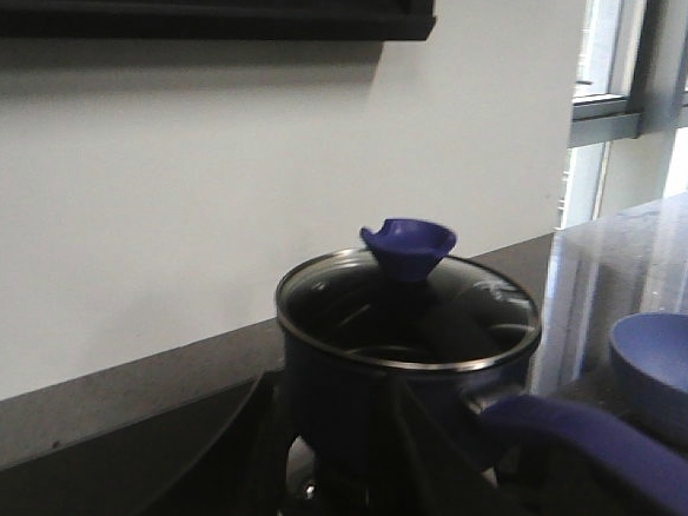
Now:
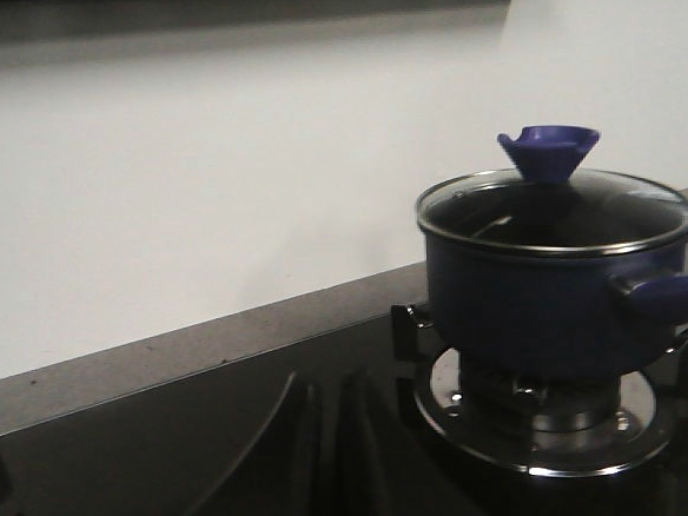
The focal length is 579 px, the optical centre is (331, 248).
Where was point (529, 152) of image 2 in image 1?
[388, 254]
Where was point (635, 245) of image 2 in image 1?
[486, 362]
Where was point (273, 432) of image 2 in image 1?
on the gripper
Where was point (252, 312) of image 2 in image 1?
[94, 377]
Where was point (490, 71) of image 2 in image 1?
[358, 127]
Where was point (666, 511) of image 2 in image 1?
out of view
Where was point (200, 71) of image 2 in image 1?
[37, 114]
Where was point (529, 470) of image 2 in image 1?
out of view
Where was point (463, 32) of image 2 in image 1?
[332, 88]
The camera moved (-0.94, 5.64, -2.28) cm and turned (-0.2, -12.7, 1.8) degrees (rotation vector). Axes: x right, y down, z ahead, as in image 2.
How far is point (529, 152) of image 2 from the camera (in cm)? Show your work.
Match in image 1: (388, 254)
Lens distortion: small
Corrected for the turn = (388, 254) rotated by (0.2, 12.7, -1.8) degrees = (523, 248)
Disparity in y = 248 - 152 = 96 px
Pixels from centre = 248 - 248 = 0 px
Depth = (focal length × move down - pixels from centre × move ahead) / disparity = (579 × 5.64 - 0 × (-2.28)) / 96 = (3265.56 - 0) / 96 = 3265.56 / 96 = 34.0 cm
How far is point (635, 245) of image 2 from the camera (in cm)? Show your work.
Match in image 1: (486, 362)
Lens distortion: small
Corrected for the turn = (486, 362) rotated by (0.2, 12.7, -1.8) degrees = (639, 363)
Disparity in y = 363 - 245 = 118 px
Pixels from centre = 363 - 248 = 115 px
Depth = (focal length × move down - pixels from centre × move ahead) / disparity = (579 × 5.64 - 115 × (-2.28)) / 118 = (3265.56 - (-262.2)) / 118 = 3527.76 / 118 = 29.9 cm
